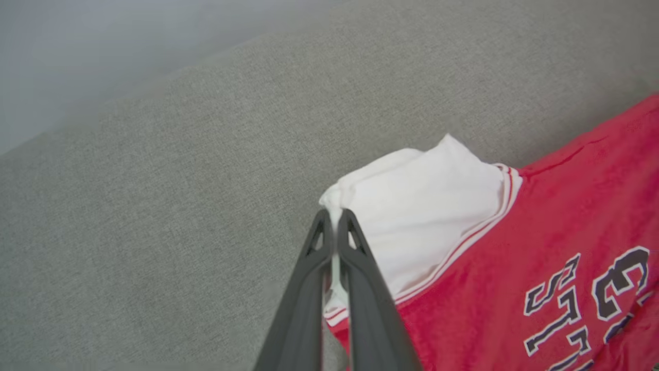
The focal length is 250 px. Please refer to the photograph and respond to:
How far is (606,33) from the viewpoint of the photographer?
251 mm

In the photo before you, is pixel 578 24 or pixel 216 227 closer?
pixel 216 227

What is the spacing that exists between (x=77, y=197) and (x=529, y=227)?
373mm

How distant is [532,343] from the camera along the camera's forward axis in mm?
174

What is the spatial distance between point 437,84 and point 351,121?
3.41 inches

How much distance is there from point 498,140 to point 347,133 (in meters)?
0.124

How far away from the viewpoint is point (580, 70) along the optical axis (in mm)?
231

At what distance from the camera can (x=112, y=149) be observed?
0.723 ft

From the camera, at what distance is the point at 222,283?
180mm

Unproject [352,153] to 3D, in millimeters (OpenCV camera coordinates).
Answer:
(18, -19, 205)

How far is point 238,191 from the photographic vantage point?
7.87 inches

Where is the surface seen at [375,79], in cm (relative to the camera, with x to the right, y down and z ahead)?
(4.1, -9.0, 23.1)

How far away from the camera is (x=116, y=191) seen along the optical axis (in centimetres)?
20.7

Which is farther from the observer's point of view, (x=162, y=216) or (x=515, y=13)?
(x=515, y=13)

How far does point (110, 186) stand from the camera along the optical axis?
0.685 ft

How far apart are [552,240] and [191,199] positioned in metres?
0.284

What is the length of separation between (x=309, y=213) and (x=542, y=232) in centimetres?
18.0

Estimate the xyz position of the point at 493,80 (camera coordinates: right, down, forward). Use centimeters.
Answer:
(14.8, -8.8, 22.6)

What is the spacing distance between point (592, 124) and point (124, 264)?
406mm

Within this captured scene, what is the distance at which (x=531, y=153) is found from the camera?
20.3 cm
